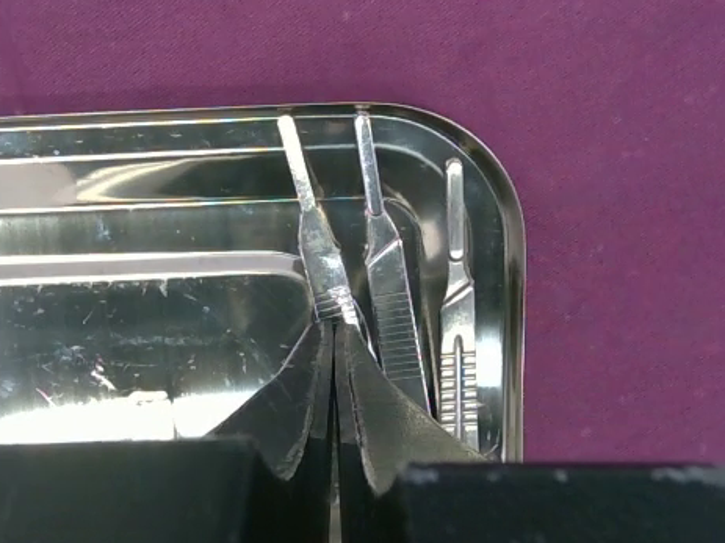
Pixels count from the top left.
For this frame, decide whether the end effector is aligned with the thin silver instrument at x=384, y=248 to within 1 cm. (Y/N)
N

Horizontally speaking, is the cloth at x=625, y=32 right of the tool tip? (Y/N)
Y

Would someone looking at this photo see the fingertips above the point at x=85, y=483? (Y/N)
Y.

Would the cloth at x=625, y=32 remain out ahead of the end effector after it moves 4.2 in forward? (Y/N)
N

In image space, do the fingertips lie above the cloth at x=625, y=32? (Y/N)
N.

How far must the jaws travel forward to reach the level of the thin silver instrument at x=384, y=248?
Roughly 0.015 m ahead of the tips.

